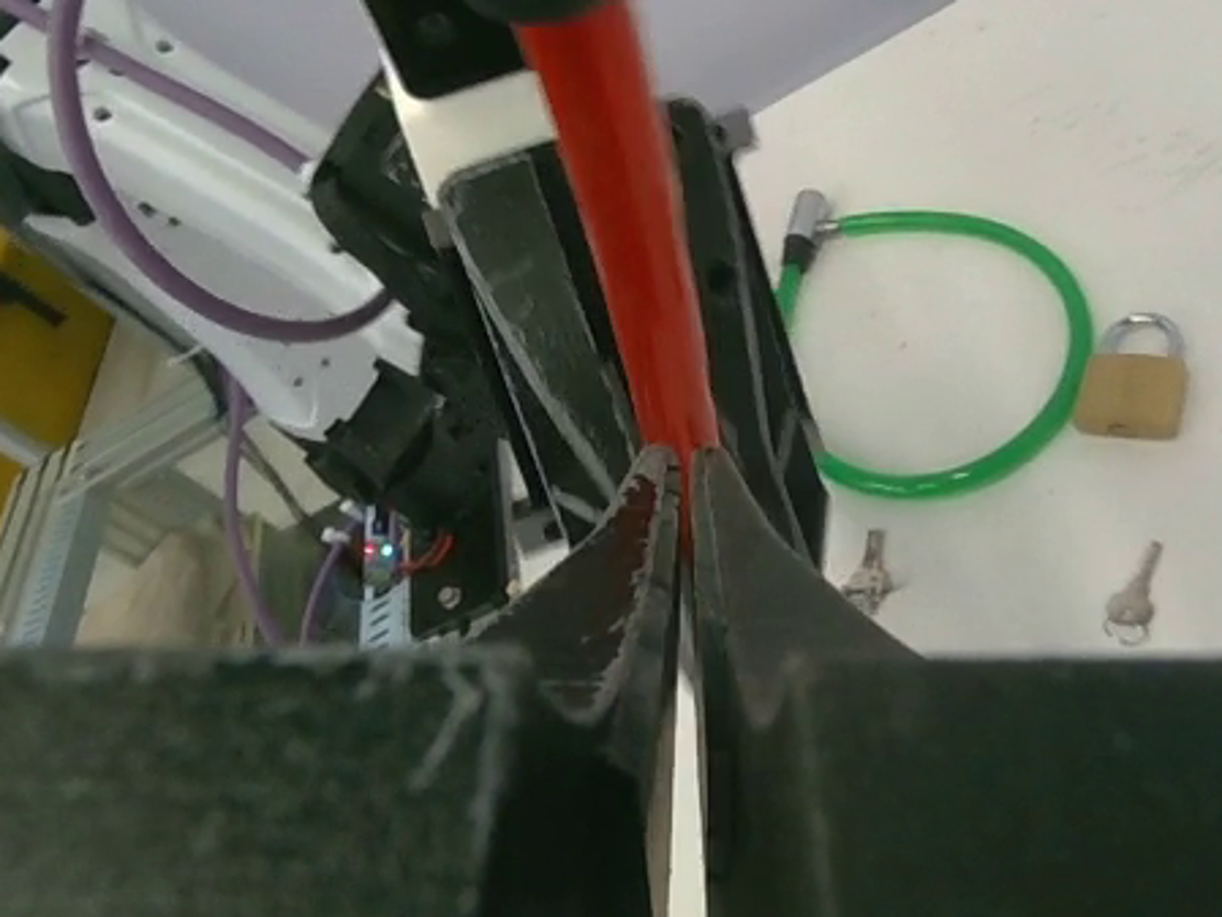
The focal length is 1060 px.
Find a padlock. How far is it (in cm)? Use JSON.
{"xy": [1133, 393], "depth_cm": 51.8}
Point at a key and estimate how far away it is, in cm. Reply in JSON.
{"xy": [1133, 605], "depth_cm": 46.9}
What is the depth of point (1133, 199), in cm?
60.9
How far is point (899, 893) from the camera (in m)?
0.031
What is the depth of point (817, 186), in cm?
74.9
